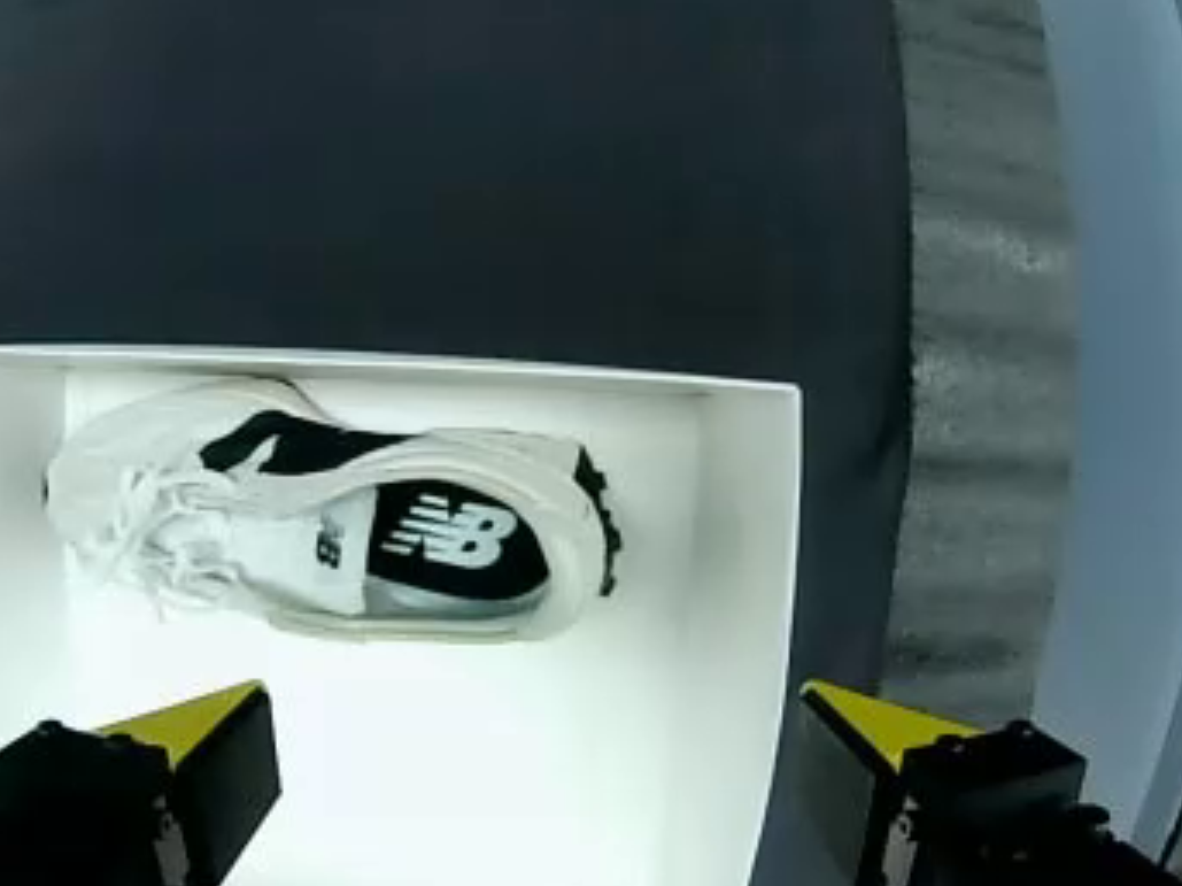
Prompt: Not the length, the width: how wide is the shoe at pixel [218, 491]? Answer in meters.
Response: 0.090 meters

